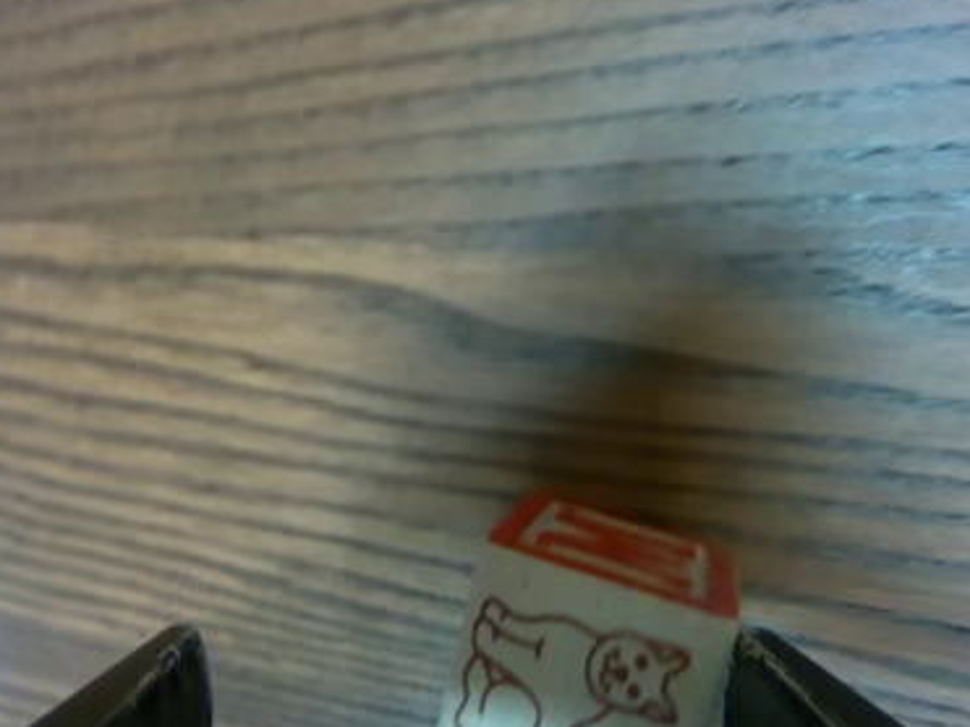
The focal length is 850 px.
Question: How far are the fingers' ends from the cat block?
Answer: 0.6 in

